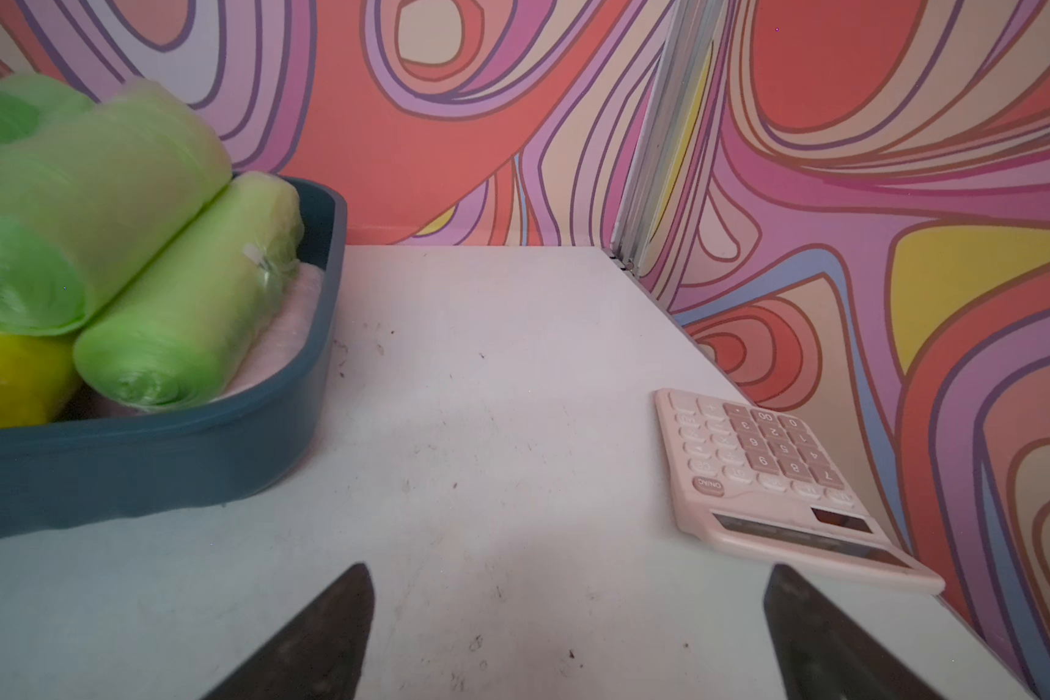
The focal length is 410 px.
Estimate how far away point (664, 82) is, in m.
0.46
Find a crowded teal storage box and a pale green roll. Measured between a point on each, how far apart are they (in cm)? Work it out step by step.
Crowded teal storage box: pixel (83, 472), depth ≈ 14.6 cm
Pale green roll: pixel (161, 350), depth ≈ 16.1 cm
Gap across the image ≈ 4.3 cm
Depth gap = 16.1 − 14.6 = 1.5 cm
Total distance = √(gap across the image² + depth gap²) = √(4.3² + 1.5²) = 4.6 cm
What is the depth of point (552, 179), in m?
0.49
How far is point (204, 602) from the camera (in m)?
0.17
